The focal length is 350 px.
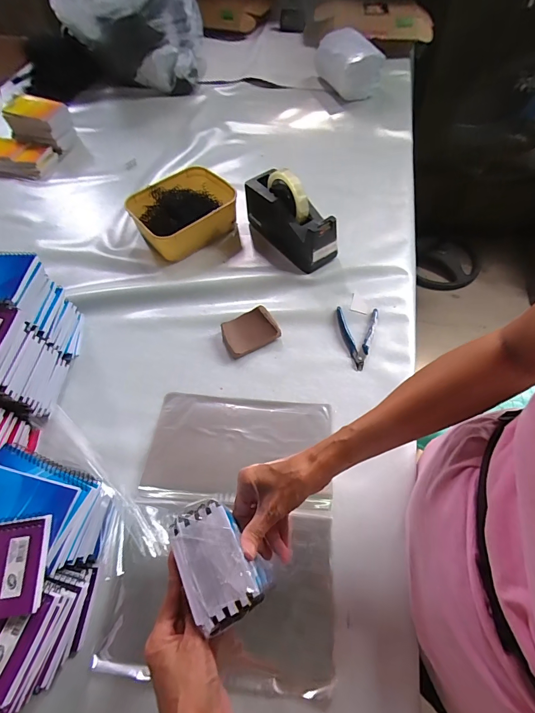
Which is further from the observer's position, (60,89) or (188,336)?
(60,89)

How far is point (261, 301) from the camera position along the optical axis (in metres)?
0.633

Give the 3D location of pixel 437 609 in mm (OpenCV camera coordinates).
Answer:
(152, 226, 312)

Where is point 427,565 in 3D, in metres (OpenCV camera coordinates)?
(0.151, 0.197, 0.330)

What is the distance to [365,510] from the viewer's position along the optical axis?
445 millimetres

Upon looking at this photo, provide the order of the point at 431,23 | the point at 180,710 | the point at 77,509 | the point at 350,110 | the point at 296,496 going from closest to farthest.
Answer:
the point at 180,710 → the point at 296,496 → the point at 77,509 → the point at 350,110 → the point at 431,23

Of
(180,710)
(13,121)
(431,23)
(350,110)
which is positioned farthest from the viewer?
(431,23)

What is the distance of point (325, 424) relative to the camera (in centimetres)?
51.4

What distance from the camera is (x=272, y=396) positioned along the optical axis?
54.1cm

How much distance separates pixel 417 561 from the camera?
0.348 metres

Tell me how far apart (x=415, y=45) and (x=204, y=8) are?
2.570 ft

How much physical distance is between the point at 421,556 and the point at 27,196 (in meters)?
1.082

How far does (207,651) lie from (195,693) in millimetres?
26

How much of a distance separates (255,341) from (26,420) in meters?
0.354

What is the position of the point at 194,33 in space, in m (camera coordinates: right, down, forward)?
(-0.239, -1.063, 1.151)

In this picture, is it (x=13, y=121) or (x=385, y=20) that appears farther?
(x=385, y=20)

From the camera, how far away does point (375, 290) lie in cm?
64.5

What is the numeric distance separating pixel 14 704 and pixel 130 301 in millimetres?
535

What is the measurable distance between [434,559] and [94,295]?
2.178ft

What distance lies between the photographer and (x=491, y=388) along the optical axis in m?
0.337

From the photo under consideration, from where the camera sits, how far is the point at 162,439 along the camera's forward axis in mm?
508

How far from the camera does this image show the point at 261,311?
60.0 cm
